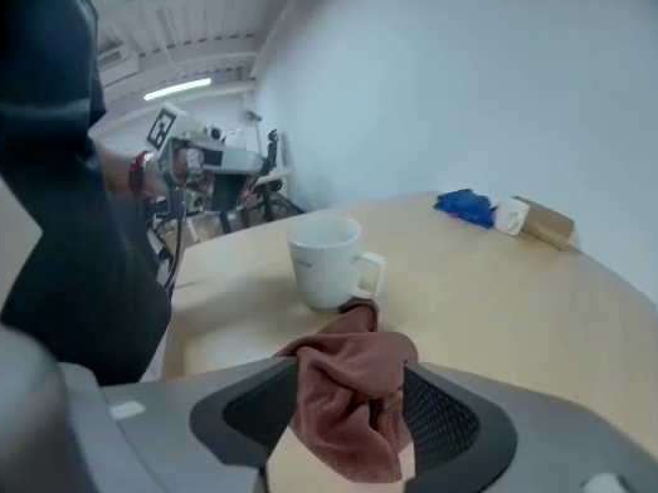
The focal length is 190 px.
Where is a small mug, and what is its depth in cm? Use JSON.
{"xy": [326, 267], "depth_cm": 21.0}
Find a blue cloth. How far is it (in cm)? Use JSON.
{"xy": [463, 206], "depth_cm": 52.4}
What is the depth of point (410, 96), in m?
0.752
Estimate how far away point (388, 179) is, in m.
1.120
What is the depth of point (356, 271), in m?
0.234
